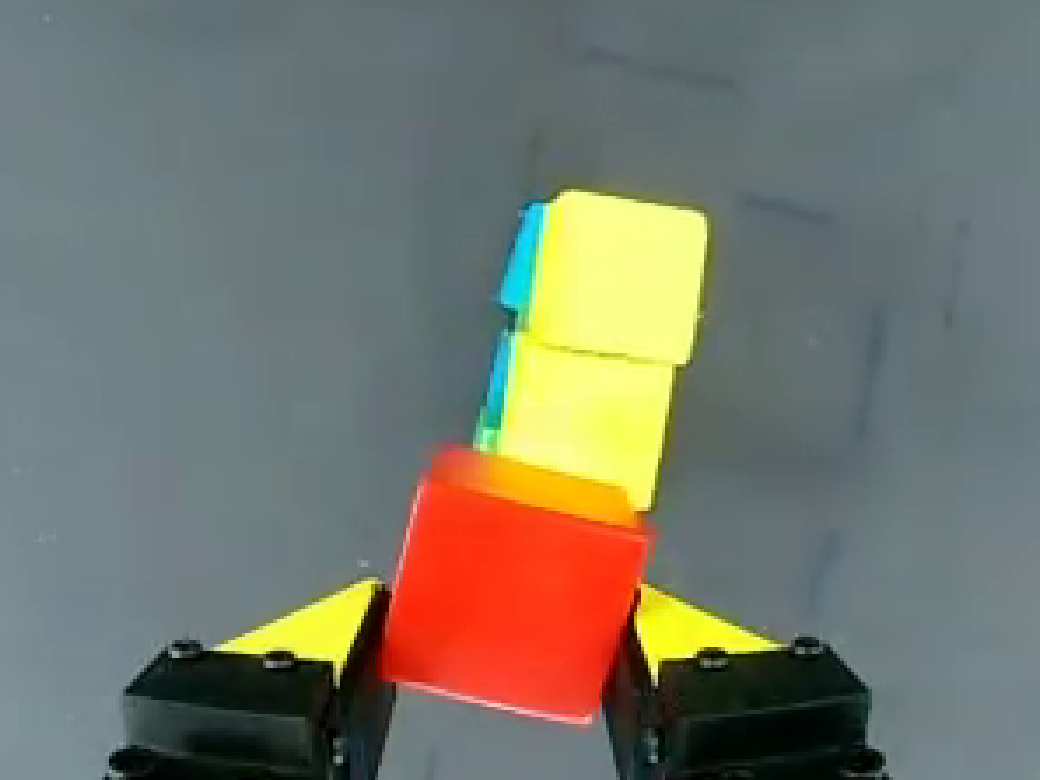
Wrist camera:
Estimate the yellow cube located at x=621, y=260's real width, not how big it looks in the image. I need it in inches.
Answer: 1.3 in
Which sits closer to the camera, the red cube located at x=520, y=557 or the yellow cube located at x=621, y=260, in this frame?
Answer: The red cube
